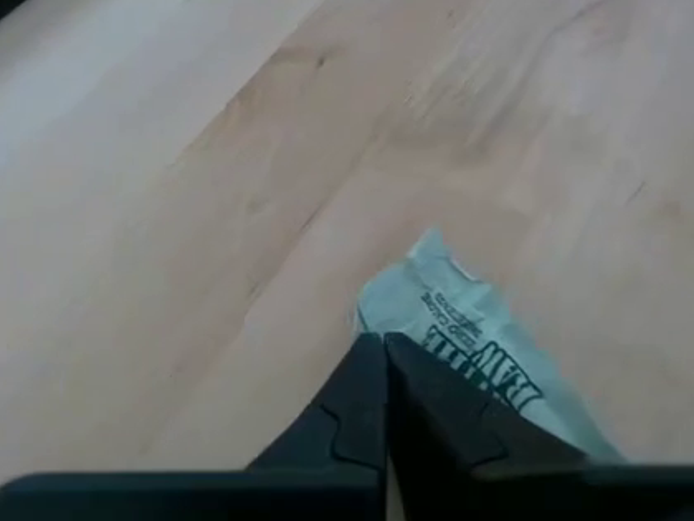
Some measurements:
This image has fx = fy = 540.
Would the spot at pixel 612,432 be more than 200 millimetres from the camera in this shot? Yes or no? no
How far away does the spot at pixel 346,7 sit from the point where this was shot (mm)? 164
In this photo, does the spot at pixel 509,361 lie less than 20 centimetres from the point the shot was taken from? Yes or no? yes
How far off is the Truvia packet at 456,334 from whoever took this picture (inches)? 4.1
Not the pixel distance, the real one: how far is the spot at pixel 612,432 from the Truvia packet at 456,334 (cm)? 3.2
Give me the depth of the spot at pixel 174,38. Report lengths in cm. 16.7
